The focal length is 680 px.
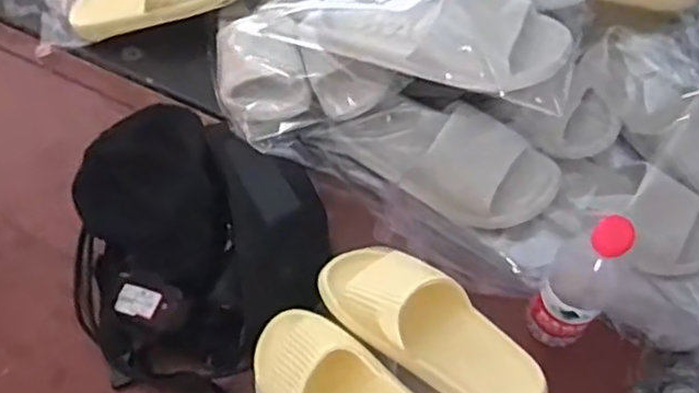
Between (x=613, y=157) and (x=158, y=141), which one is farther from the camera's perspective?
(x=613, y=157)

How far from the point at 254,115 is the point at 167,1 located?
8.45 inches

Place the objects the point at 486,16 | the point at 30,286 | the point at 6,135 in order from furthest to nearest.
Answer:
the point at 6,135
the point at 30,286
the point at 486,16

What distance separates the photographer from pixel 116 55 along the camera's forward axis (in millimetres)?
942

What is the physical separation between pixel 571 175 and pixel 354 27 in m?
0.303

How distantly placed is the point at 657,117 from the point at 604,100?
6.5 centimetres

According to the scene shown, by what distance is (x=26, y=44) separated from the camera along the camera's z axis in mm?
963

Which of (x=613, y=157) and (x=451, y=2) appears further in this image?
(x=613, y=157)

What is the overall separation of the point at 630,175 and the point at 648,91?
0.432ft

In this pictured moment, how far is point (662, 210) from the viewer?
728 millimetres

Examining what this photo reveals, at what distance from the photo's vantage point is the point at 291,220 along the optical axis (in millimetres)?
753

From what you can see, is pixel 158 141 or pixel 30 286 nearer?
pixel 158 141

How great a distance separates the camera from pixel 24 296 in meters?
0.789

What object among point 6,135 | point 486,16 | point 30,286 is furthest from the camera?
point 6,135

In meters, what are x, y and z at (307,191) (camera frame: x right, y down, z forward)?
(-0.045, -0.005, 0.755)

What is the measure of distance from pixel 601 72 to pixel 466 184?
0.218 m

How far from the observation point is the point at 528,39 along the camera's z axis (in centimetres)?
70.5

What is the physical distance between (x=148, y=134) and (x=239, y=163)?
0.329 feet

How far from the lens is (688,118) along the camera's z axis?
2.533 feet

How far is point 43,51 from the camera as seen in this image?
37.56 inches

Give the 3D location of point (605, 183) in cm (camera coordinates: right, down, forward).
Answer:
(29.0, -1.4, 75.4)

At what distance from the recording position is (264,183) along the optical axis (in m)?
0.761

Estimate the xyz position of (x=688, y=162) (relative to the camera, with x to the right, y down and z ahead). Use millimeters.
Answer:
(379, -38, 741)
